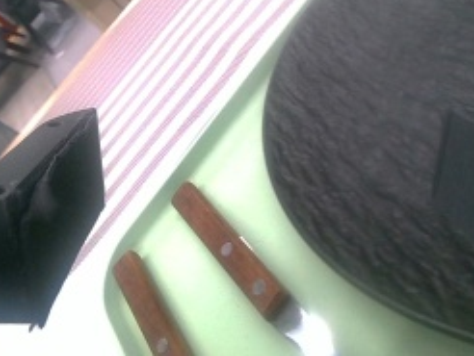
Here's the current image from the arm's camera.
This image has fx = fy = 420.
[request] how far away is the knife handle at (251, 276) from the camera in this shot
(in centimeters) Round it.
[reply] Roughly 16 cm.
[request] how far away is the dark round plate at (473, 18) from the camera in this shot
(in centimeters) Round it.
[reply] Roughly 18 cm.
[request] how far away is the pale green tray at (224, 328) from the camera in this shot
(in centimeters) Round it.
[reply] Roughly 18 cm.
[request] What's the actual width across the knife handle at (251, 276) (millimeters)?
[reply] Roughly 14 mm.
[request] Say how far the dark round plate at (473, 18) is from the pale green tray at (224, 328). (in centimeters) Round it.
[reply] Roughly 17 cm.
